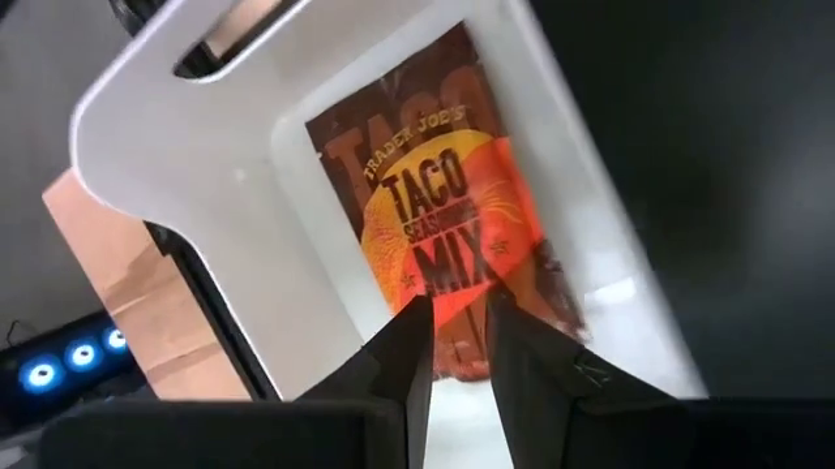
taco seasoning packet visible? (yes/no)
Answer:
yes
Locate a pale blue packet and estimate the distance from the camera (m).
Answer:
can't see any pale blue packet
